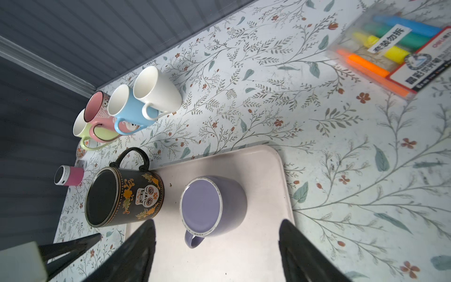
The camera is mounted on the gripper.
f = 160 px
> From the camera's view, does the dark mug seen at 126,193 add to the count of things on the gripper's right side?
No
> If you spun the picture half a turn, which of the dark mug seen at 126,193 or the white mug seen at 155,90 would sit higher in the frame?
The dark mug
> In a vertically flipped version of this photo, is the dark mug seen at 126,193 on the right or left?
Left
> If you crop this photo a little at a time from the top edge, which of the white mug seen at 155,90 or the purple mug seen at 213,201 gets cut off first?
The white mug
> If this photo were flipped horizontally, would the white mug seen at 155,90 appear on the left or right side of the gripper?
Right
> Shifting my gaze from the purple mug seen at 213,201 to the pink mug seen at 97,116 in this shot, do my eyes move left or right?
Left
